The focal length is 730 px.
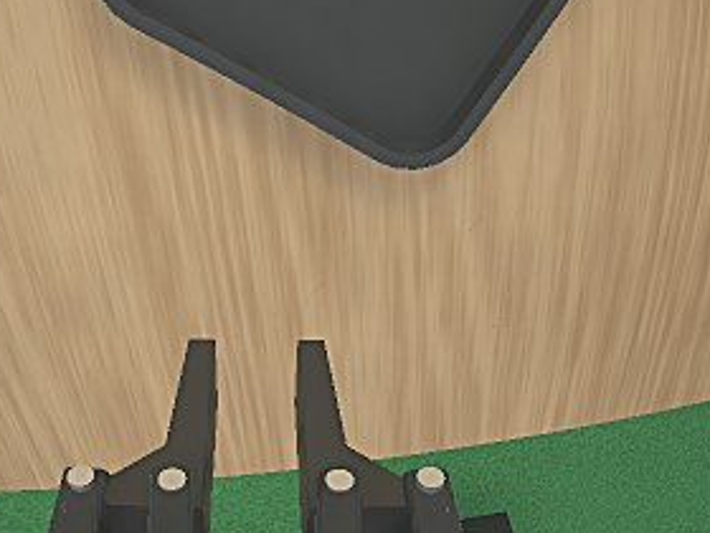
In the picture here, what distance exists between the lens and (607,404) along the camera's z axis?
1.612ft

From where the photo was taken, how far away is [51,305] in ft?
1.258

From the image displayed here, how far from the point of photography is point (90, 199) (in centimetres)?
35.4

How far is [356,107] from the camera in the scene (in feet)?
1.146

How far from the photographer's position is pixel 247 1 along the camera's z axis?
1.029ft

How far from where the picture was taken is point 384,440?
474 mm

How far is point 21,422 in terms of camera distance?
1.393 feet
